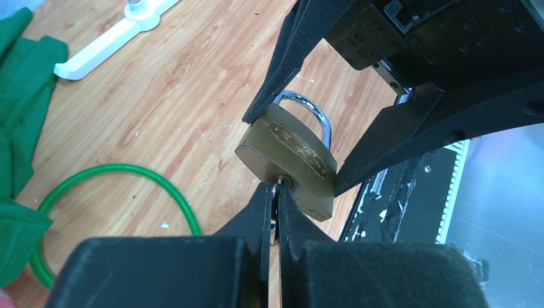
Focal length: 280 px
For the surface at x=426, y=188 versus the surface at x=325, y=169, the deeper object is the surface at x=426, y=188.
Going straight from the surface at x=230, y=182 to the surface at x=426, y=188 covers 11.7 inches.
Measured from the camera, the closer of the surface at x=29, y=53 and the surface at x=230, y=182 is the surface at x=230, y=182.
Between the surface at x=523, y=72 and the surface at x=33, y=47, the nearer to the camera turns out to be the surface at x=523, y=72.
